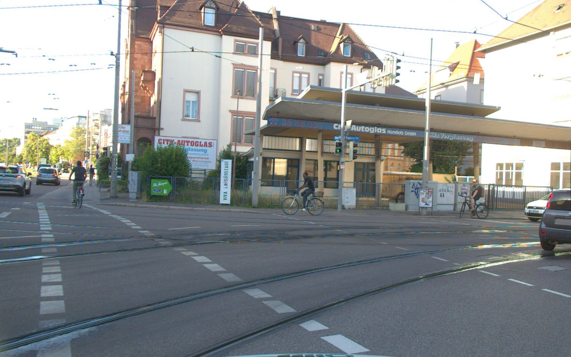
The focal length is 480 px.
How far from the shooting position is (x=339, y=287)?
676cm

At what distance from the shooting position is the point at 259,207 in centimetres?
2268

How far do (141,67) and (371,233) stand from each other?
36.6 meters

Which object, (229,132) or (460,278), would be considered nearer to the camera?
(460,278)

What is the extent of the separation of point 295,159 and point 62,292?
3037 centimetres

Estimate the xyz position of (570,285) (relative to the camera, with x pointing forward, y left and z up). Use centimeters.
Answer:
(752, -439, -164)

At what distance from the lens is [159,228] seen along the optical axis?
12.8 meters

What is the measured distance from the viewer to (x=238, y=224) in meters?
14.4

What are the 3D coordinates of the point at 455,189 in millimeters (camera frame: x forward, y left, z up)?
(26222, -9044, -743)

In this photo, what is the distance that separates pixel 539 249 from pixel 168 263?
8838 millimetres

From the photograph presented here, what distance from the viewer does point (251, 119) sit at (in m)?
42.6

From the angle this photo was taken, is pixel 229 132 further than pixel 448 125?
Yes

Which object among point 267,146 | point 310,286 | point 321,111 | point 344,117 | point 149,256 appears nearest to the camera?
point 310,286

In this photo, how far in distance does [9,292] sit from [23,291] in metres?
0.15

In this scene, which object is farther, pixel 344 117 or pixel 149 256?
pixel 344 117

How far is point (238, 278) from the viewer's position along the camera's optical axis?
23.1 feet

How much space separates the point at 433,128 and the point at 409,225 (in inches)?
477

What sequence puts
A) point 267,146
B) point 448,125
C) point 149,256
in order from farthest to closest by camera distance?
1. point 267,146
2. point 448,125
3. point 149,256

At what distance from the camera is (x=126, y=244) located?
982cm

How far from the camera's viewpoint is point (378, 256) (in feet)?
31.7

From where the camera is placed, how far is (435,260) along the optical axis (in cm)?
935

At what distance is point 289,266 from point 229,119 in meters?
34.5

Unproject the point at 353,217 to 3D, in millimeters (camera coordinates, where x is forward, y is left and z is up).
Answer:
(19346, -2536, -1598)
